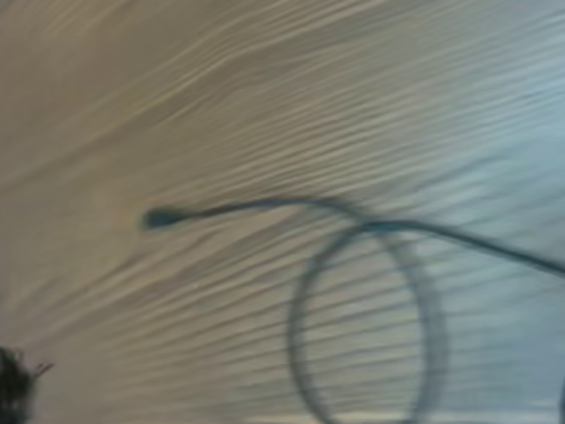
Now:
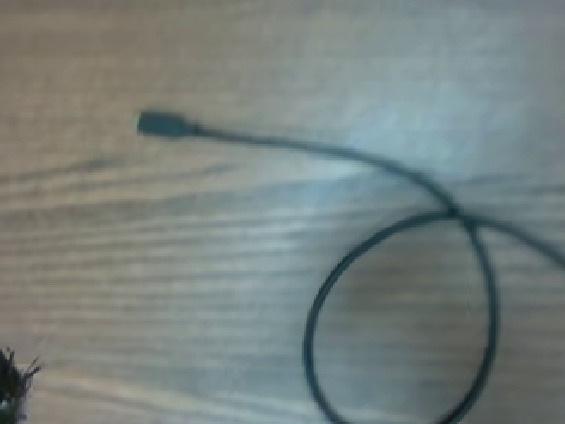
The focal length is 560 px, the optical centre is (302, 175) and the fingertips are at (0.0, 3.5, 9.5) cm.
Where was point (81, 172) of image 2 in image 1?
[125, 269]
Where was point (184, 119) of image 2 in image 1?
[171, 209]
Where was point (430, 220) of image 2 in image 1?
[350, 238]
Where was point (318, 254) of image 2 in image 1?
[283, 288]
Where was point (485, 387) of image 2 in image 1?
[438, 375]
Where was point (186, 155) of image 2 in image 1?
[180, 236]
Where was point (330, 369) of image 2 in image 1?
[318, 383]
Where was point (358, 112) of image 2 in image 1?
[275, 163]
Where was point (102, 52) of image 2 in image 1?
[115, 177]
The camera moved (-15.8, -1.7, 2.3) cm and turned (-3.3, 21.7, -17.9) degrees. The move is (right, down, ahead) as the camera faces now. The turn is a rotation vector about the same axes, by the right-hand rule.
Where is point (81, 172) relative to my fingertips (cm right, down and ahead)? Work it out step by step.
Match in image 1: (125, 269)
Lens distortion: small
Corrected for the turn = (125, 269) rotated by (3.3, -21.7, 17.9) degrees = (-172, 144)
Parallax in x = -172 - 81 = -253 px
Pixels from centre = -172 - 302 = -474 px
Depth = (focal length * move right - pixels from centre * move ahead) / parallax = (560 * (-15.8) - (-474) * 2.3) / (-253) = (-8848 - (-1090.2)) / (-253) = -7757.8 / (-253) = 30.7 cm
Right of the camera = (x - centre x) * depth / focal length = (81 - 302) * 30.7 / 560 = -12.1 cm
Down from the camera = (y - centre y) * depth / focal length = (172 - 175) * 30.7 / 560 = -0.2 cm
From the fingertips = (right, down, depth) - fingertips = (-12.1, -0.2, 30.7) - (0.0, 3.5, 9.5) = (-12.1, -3.7, 21.2) cm
Would closing now pinch that exact spot? no
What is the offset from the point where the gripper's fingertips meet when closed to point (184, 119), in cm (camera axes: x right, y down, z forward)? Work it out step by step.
Match in image 1: (171, 209)
Lens distortion: small
Corrected for the turn = (171, 209) rotated by (3.3, -21.7, 17.9) degrees = (-84, 93)
Parallax in x = -84 - 184 = -268 px
Pixels from centre = -84 - 302 = -386 px
Depth = (focal length * move right - pixels from centre * move ahead) / parallax = (560 * (-15.8) - (-386) * 2.3) / (-268) = (-8848 - (-887.8)) / (-268) = -7960.2 / (-268) = 29.7 cm
Right of the camera = (x - centre x) * depth / focal length = (184 - 302) * 29.7 / 560 = -6.3 cm
Down from the camera = (y - centre y) * depth / focal length = (119 - 175) * 29.7 / 560 = -3.0 cm
From the fingertips = (right, down, depth) - fingertips = (-6.3, -3.0, 29.7) - (0.0, 3.5, 9.5) = (-6.3, -6.5, 20.2) cm
Would closing now pinch that exact spot? no
